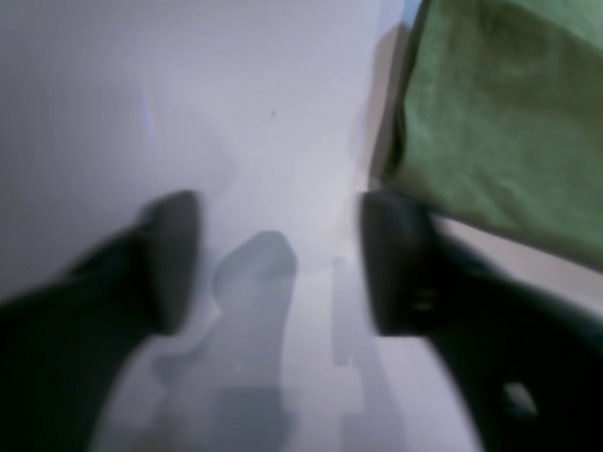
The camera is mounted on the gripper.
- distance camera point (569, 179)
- Somewhere near 20.0 centimetres.
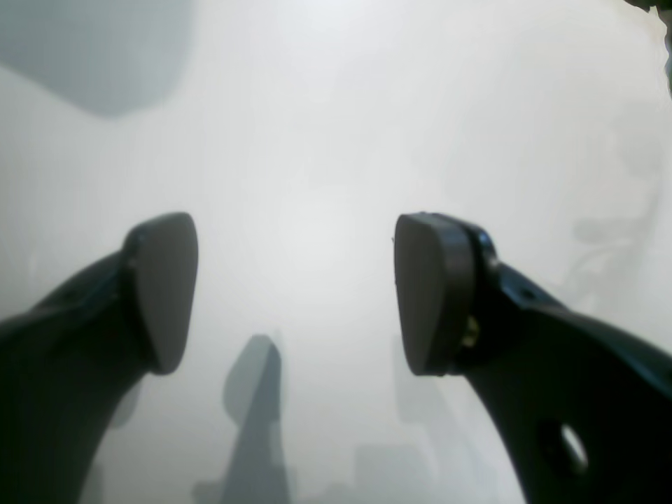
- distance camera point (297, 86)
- Somewhere near 24.6 centimetres.
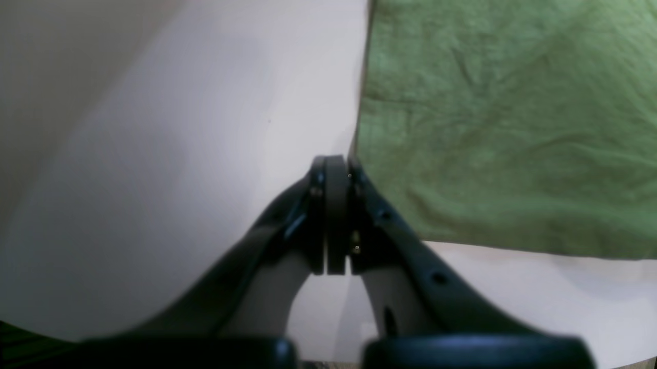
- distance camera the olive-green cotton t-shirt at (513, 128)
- Somewhere near 22.2 centimetres.
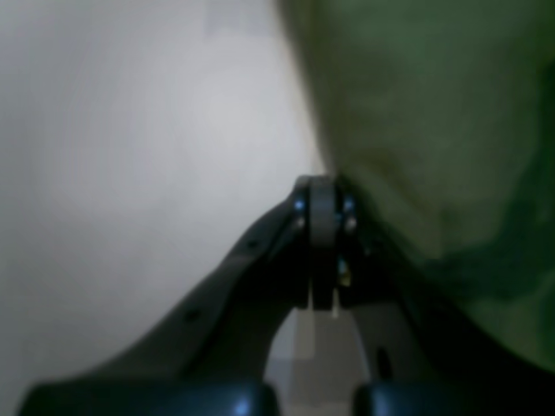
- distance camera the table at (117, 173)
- Somewhere near 11.3 centimetres.
